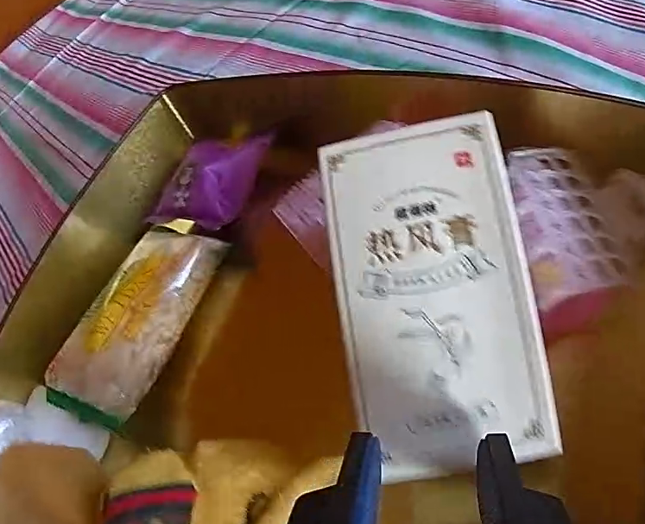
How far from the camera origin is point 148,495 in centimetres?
13.9

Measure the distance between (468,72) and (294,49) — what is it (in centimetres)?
13.1

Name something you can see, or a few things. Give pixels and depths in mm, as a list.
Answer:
- white box (435, 293): 134 mm

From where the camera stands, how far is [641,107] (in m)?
0.158

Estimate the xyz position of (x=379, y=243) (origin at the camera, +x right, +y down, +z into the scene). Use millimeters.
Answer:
(15, -5, 142)

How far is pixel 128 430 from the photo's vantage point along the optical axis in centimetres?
22.6

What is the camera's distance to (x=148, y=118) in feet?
0.903

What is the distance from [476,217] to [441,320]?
2.9 centimetres

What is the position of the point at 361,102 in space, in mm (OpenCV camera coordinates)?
(16, -72, 232)

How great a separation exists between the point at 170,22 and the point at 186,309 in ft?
1.180

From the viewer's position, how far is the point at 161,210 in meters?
0.270

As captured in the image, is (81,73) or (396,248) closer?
(396,248)

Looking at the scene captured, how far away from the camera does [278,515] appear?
0.450 ft

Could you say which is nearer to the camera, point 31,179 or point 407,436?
point 407,436

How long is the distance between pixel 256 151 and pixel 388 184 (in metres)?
0.135

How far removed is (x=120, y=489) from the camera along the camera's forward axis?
140mm

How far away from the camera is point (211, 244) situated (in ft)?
0.808

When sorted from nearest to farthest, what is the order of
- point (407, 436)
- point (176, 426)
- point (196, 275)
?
point (407, 436) → point (176, 426) → point (196, 275)
